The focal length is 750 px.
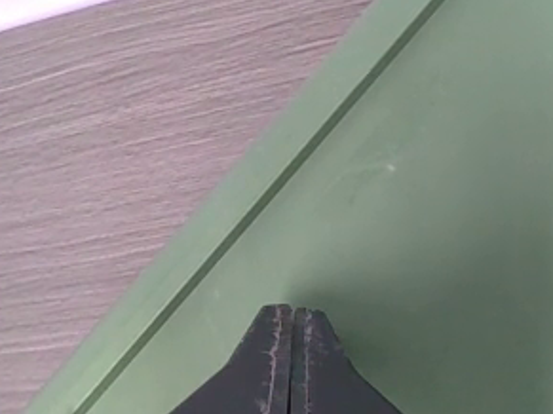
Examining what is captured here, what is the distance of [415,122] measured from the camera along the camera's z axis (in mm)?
147

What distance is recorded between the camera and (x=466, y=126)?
14.3 centimetres

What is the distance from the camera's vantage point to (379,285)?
0.145 metres

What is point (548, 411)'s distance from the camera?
0.133 metres

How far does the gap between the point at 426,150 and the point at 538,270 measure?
0.103 ft

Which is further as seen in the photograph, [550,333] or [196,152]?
[196,152]

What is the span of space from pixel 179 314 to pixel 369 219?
0.044 m

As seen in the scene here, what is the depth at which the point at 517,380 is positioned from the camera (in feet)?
0.444

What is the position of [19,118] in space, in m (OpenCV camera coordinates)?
(-0.152, -0.052, 0.450)

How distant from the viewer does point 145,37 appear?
1.381ft

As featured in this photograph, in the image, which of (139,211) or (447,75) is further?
(139,211)

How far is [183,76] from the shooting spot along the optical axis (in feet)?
1.343

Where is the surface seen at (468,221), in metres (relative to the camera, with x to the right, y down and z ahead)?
(0.037, 0.003, 0.141)

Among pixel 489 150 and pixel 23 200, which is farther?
pixel 23 200

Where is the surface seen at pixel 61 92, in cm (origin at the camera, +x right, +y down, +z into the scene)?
(-12.4, -6.6, 44.0)

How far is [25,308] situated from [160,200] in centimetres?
10.7

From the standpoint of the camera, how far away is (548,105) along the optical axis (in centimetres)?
13.9

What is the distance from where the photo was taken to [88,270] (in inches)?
16.60

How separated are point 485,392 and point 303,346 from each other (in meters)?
0.041

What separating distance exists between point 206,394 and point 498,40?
8.9cm

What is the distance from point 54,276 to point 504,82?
341 millimetres
